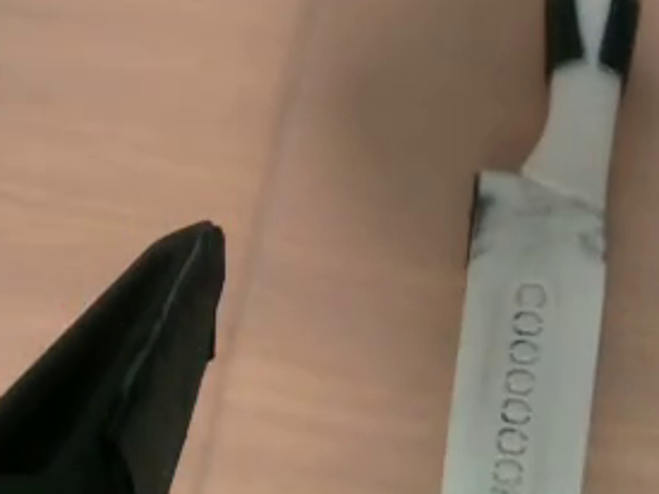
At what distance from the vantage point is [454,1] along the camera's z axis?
0.248 metres

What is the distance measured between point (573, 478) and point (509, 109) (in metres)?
0.110

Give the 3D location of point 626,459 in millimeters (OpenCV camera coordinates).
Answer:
(82, 59, 207)

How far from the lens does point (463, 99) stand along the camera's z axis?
0.240m

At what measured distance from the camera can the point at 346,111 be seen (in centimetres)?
24.7

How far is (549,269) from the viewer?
0.687 feet

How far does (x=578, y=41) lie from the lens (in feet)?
0.719

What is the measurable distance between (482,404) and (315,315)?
0.057 m

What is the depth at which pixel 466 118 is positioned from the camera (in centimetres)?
23.8

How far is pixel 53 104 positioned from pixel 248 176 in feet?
0.227

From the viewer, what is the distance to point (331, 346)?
0.762ft

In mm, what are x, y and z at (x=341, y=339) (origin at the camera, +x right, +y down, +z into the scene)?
(4, 27, 232)

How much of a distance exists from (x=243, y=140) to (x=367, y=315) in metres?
0.068

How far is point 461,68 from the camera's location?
0.242 meters
